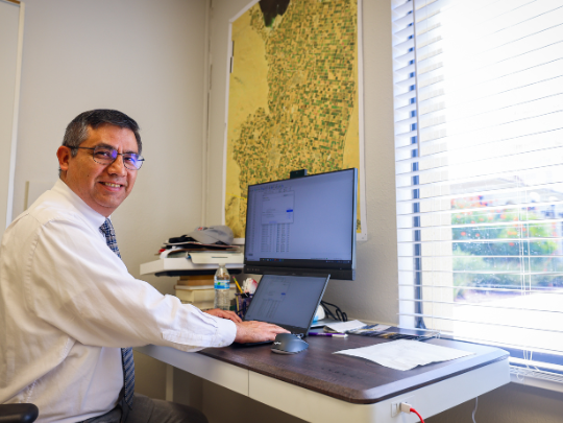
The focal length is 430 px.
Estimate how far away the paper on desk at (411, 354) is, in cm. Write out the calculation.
Endpoints: (334, 352), (472, 352)
Real span: about 36.0 cm
Span in the image = 472 - 334 = 138 px
Depth = focal length * real span / span in the image = 430 * 36.0 / 138 = 112.2 cm
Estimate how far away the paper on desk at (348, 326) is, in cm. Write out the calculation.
Endpoints: (327, 328), (366, 324)
Real span: about 14.1 cm
Span in the image = sqrt((366 - 327)^2 + (328 - 324)^2) = 39 px
Depth = focal length * real span / span in the image = 430 * 14.1 / 39 = 155.5 cm
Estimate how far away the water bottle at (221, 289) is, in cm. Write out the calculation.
Endpoints: (222, 263), (223, 310)
Real span: about 20.1 cm
Span in the image = sqrt((223 - 222)^2 + (310 - 263)^2) = 47 px
Depth = focal length * real span / span in the image = 430 * 20.1 / 47 = 183.9 cm
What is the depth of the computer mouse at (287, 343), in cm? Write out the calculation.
Endpoints: (271, 345), (308, 345)
Real span: about 10.1 cm
Span in the image = 308 - 271 = 37 px
Depth = focal length * real span / span in the image = 430 * 10.1 / 37 = 117.4 cm
